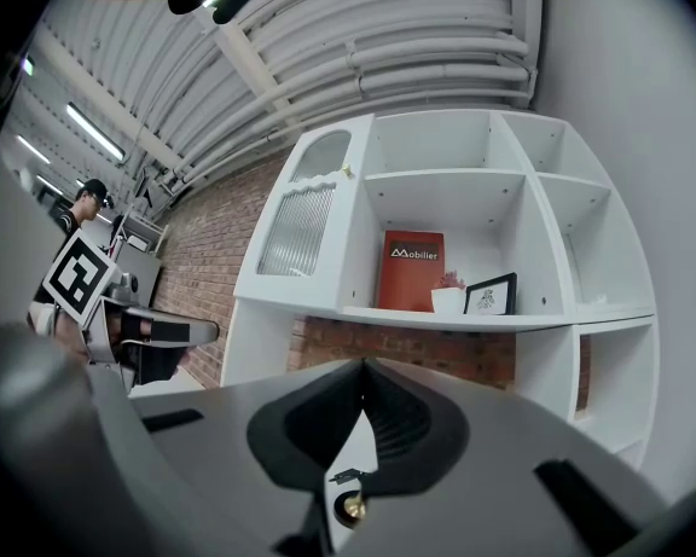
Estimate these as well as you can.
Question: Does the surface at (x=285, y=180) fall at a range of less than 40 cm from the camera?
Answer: No

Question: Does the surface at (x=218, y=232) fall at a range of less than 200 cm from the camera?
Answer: Yes

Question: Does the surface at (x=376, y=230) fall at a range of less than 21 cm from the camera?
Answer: No

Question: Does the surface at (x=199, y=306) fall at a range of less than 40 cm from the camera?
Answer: No

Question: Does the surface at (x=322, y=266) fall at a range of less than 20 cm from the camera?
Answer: No

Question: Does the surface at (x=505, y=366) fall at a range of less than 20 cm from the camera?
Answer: No

